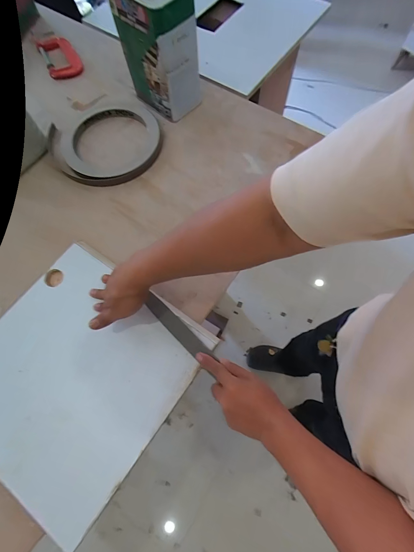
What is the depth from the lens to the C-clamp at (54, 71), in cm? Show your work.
Opposite edges: (50, 36), (70, 78)
True size across the line of sight: about 13.7 cm
Size in pixels = sqrt((70 - 50)^2 + (78 - 36)^2) = 47 px
Focal length: about 280 px
Distance = focal length * true size / size in pixels = 280 * 13.7 / 47 = 81.6 cm
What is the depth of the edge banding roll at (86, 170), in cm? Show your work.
Opposite edges: (47, 142), (162, 142)
True size across the line of sight: about 28.0 cm
Size in pixels = 162 - 47 = 115 px
Distance = focal length * true size / size in pixels = 280 * 28.0 / 115 = 68.2 cm
